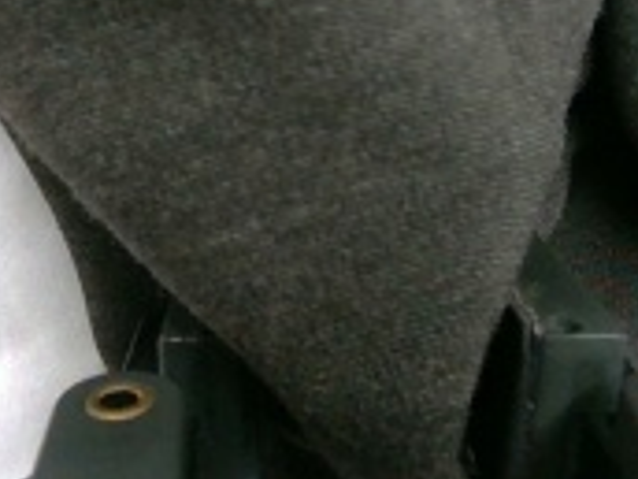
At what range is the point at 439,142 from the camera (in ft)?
0.231

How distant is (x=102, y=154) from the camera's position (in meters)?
0.066

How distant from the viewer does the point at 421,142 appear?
70 mm

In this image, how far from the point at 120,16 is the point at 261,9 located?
0.011 m

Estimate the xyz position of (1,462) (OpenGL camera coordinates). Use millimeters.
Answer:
(-47, -33, -118)

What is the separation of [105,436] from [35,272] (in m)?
0.067

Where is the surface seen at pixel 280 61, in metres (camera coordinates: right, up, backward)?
(-0.003, 0.014, -0.065)

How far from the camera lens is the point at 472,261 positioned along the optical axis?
0.074 m

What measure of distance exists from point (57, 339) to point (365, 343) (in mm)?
67

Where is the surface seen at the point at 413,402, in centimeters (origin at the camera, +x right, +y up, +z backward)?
(0.9, -1.5, -7.6)

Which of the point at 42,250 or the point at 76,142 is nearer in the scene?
the point at 76,142

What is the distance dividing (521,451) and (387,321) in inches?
0.74

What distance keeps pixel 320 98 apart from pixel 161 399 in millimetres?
29

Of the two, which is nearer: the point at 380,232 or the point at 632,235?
the point at 380,232

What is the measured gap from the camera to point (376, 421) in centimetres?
7.6

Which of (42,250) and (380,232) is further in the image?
(42,250)

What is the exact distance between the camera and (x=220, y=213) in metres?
0.069

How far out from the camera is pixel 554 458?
78 mm

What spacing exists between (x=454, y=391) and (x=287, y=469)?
27 mm

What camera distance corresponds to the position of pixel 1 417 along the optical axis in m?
0.119

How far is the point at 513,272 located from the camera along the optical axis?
0.256 ft
